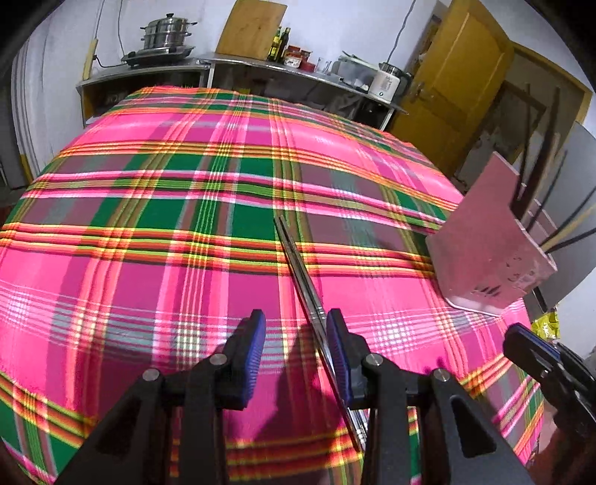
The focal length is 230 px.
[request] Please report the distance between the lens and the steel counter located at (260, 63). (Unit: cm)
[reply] Depth: 82.0 centimeters.
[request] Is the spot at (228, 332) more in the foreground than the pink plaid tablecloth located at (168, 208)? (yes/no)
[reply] Yes.
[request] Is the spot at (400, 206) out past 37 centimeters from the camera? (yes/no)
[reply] No.
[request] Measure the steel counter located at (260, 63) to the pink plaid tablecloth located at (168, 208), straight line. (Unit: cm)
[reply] Somewhere around 112.5 centimeters.
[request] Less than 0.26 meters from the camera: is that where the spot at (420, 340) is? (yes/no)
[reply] Yes.
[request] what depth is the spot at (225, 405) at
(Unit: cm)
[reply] It's about 6.6 centimeters away.
